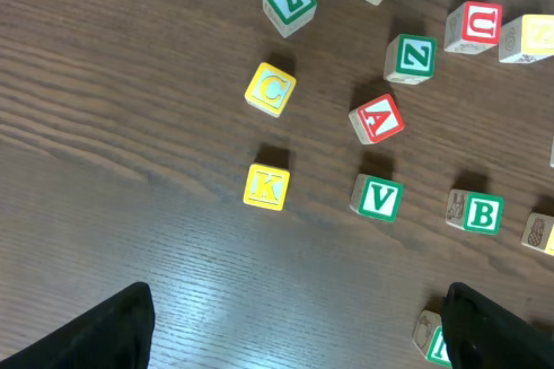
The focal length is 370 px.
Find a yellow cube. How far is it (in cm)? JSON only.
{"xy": [267, 94], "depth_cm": 27.0}
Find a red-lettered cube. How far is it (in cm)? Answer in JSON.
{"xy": [376, 119], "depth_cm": 27.6}
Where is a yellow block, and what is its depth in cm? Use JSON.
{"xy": [267, 179], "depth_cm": 27.3}
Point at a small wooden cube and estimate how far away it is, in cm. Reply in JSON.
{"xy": [411, 49], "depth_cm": 27.5}
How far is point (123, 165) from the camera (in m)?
0.295
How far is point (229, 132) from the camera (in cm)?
29.9
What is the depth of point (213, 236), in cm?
30.3
